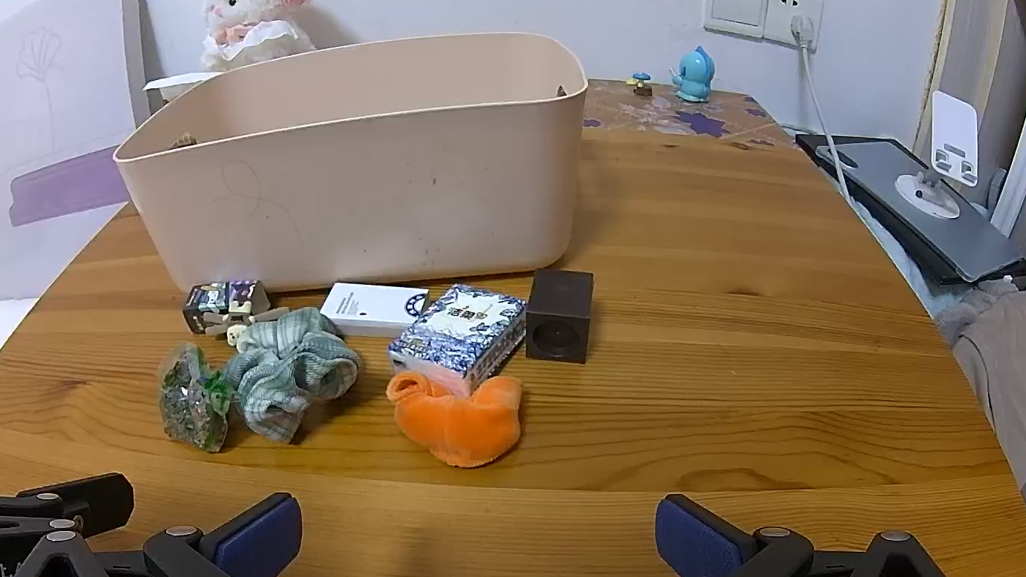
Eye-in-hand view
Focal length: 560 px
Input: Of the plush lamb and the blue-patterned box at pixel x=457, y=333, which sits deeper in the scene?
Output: The plush lamb.
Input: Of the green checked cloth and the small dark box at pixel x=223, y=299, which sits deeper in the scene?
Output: The small dark box.
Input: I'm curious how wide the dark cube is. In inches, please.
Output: ~1.2 inches.
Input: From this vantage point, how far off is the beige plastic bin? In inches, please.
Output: ~10.5 inches.
